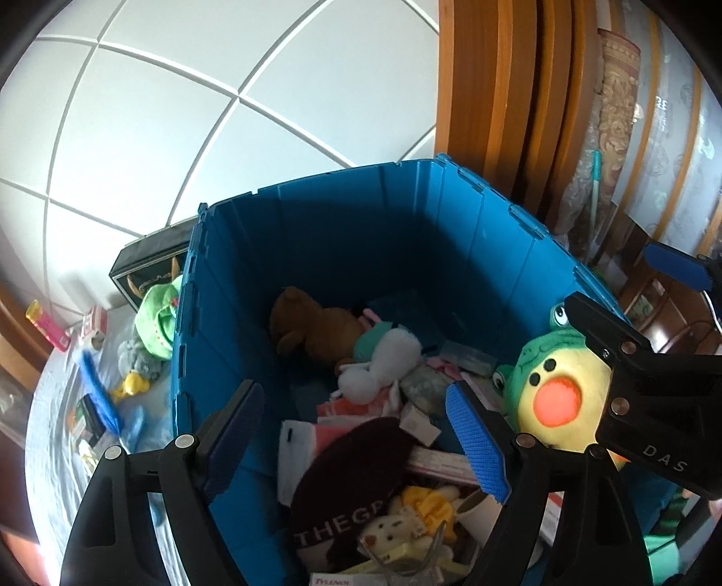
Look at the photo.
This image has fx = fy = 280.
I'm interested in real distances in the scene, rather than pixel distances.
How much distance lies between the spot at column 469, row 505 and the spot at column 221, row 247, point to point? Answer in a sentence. The distance is about 41.2 centimeters.
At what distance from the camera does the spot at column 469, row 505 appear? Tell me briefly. Depth: 18.4 centimeters.
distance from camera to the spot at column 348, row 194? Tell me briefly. 41.1 centimeters or so.
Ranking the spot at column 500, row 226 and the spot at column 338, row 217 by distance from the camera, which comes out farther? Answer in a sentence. The more distant is the spot at column 338, row 217.
